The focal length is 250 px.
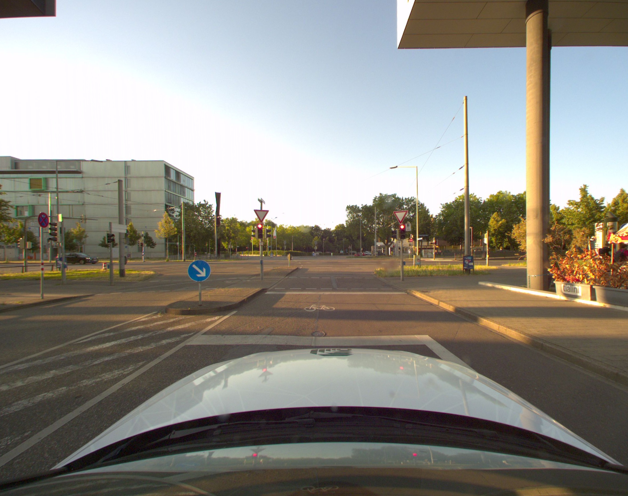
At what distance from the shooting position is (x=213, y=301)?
7.47 meters

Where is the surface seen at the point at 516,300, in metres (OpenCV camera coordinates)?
(5.81, 1.50, 6.93)

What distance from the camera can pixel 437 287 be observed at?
33.7 ft

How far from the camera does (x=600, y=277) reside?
5963 millimetres

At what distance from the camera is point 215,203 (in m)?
72.7

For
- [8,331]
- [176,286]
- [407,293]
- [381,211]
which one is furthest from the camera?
[381,211]

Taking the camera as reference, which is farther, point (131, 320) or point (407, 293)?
point (407, 293)

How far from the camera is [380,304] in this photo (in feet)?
24.8

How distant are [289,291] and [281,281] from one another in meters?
3.79

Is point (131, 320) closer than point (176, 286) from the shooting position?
Yes

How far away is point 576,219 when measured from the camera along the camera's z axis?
20.7 m

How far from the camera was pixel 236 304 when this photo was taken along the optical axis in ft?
24.4

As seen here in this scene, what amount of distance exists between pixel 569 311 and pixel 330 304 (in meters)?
5.82

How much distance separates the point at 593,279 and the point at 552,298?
4.51 feet

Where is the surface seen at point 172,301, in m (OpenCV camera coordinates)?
(-4.76, 1.79, 8.82)

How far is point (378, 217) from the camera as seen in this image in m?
69.7

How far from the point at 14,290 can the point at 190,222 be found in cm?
5265

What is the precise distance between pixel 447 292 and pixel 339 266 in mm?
17641

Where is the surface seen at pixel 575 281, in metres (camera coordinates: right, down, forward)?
(7.76, 0.99, 7.08)

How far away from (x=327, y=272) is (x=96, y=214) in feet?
264

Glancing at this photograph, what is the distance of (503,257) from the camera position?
1355 inches

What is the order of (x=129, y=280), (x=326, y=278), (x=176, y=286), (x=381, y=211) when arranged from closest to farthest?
(x=176, y=286) < (x=326, y=278) < (x=129, y=280) < (x=381, y=211)

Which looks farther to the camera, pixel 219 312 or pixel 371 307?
pixel 371 307
